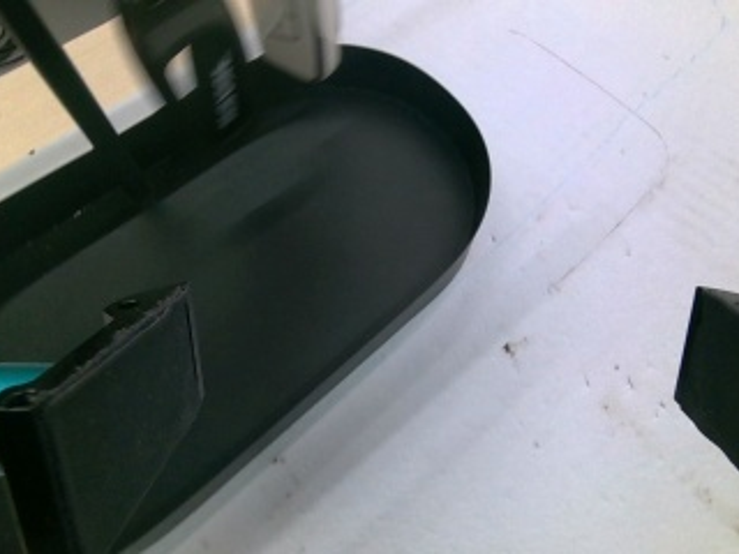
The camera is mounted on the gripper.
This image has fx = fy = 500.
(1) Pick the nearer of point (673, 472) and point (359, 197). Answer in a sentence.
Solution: Of point (673, 472) and point (359, 197), the shallower in depth is point (673, 472).
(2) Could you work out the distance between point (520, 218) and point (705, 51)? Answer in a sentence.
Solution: In the real scene, point (520, 218) and point (705, 51) are separated by 18.9cm, point to point.
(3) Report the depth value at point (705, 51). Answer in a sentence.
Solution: Measured from the camera, point (705, 51) is 31.7cm away.
